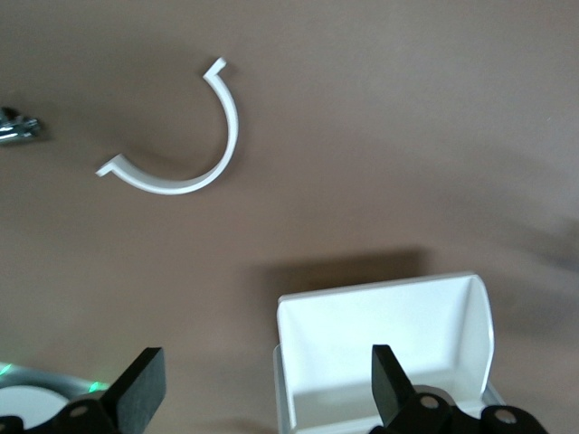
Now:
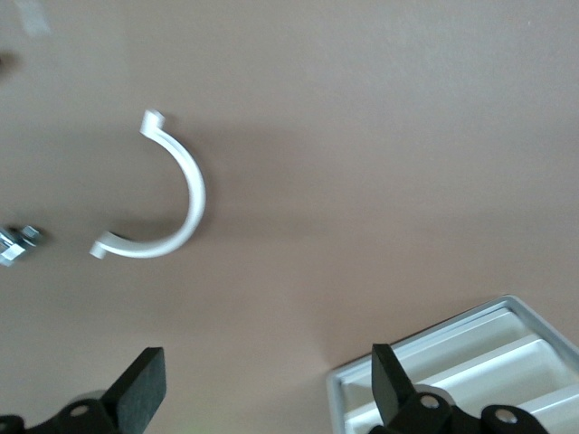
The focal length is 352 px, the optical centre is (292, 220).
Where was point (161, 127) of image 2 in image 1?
[222, 77]
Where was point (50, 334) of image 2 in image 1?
[4, 232]
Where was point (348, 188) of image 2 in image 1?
[360, 196]
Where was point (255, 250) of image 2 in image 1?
[256, 221]
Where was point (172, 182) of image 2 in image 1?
[207, 130]
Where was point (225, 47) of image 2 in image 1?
[314, 29]
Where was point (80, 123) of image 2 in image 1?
[136, 34]
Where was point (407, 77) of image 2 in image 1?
[447, 125]
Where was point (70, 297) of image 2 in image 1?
[45, 201]
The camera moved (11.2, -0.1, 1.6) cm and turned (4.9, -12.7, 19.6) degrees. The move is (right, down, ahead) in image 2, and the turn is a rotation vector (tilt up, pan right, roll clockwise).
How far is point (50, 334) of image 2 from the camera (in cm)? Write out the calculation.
In image 1: (4, 232)
Lens distortion: small
Corrected for the turn = (4, 232) rotated by (-4.9, 12.7, -19.6) degrees = (133, 331)
Disparity in x = 133 − 50 = 83 px
Pixels from centre = 133 − 292 = -159 px
Depth = (focal length × move right − pixels from centre × move ahead) ÷ disparity = (352 × 11.2 − (-159) × 1.6) ÷ 83 = (3942.4 − (-254.4)) ÷ 83 = 4196.8 ÷ 83 = 50.6 cm
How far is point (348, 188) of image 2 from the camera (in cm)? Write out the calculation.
In image 1: (360, 196)
Lens distortion: small
Corrected for the turn = (360, 196) rotated by (-4.9, 12.7, -19.6) degrees = (436, 188)
Disparity in x = 436 − 348 = 88 px
Pixels from centre = 436 − 292 = 144 px
Depth = (focal length × move right − pixels from centre × move ahead) ÷ disparity = (352 × 11.2 − 144 × 1.6) ÷ 88 = (3942.4 − 230.4) ÷ 88 = 3712 ÷ 88 = 42.2 cm
